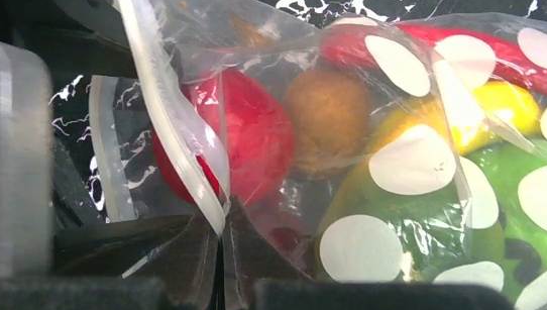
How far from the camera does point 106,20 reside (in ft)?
0.502

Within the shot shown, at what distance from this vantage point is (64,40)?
0.148 meters

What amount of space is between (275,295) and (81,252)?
115 mm

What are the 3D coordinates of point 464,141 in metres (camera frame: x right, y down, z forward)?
(0.061, -0.004, 0.148)

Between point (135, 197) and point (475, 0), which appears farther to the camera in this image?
point (135, 197)

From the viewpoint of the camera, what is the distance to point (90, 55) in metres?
0.166

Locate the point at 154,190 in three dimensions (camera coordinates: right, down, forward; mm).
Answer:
(-89, 26, 320)

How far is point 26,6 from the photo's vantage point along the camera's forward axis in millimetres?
119

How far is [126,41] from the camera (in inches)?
6.46

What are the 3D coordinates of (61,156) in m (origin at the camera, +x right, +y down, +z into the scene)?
(-0.174, 0.001, 0.341)

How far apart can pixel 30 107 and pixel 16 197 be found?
0.045 ft

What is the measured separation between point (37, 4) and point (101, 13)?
0.033m

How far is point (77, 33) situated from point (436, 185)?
0.127 meters

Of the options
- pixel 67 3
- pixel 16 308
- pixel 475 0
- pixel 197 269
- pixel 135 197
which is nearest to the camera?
pixel 16 308

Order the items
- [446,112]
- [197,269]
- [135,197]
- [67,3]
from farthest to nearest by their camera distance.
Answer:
[135,197] > [446,112] > [67,3] > [197,269]

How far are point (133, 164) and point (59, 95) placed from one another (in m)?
0.090

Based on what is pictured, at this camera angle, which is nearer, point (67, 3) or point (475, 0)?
point (67, 3)

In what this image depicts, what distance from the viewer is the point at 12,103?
6.0cm

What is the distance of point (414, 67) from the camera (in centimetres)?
16.0

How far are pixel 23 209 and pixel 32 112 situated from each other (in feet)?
0.049

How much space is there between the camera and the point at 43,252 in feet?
0.218

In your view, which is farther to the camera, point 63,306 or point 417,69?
point 417,69

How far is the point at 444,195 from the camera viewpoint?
0.136m
